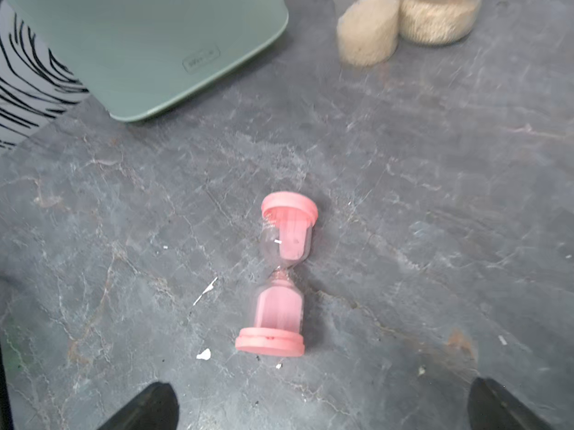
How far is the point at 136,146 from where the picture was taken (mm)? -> 358 millimeters
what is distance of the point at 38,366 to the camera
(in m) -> 0.265 meters
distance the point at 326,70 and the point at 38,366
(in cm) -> 35.7 centimeters
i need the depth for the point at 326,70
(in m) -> 0.333 meters
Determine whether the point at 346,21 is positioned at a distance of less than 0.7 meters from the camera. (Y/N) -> Y
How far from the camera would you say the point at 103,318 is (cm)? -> 26.8 centimeters
